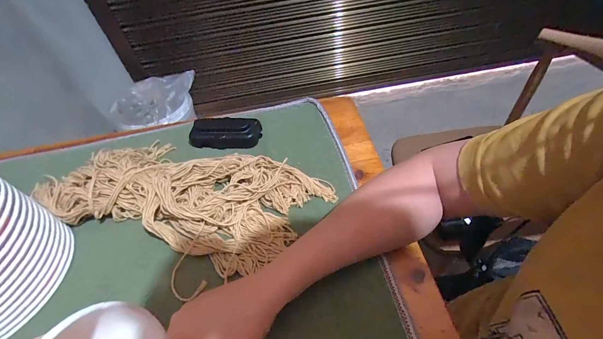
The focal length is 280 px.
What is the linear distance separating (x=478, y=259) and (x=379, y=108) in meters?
1.118

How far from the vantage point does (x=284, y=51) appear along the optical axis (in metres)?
1.430

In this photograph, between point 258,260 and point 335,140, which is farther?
point 335,140

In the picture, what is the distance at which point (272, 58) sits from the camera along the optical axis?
1462 millimetres

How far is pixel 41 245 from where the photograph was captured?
32.4cm

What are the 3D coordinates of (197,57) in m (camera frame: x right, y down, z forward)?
(-0.529, -0.567, 1.427)

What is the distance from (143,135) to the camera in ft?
1.585

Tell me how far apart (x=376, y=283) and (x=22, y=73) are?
123.8cm

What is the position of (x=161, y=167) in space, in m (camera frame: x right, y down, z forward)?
(-0.187, -0.003, 0.377)

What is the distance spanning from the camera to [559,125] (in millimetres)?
214

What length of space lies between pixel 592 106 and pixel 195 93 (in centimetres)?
163.2

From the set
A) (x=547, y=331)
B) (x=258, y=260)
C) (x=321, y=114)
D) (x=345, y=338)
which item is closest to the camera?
(x=547, y=331)

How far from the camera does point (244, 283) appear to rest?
23.8 cm

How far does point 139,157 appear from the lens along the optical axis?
0.399 m

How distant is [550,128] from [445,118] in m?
1.493

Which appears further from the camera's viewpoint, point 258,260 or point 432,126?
point 432,126

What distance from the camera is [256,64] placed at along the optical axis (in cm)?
148.6

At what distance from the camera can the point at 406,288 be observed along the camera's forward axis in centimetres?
28.7

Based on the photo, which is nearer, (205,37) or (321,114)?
(321,114)

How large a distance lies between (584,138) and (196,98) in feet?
5.432

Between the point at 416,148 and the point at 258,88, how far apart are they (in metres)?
1.094

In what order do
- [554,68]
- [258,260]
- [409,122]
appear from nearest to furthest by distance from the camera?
[258,260], [554,68], [409,122]

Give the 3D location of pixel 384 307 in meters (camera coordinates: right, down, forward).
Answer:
(0.080, 0.133, 0.271)
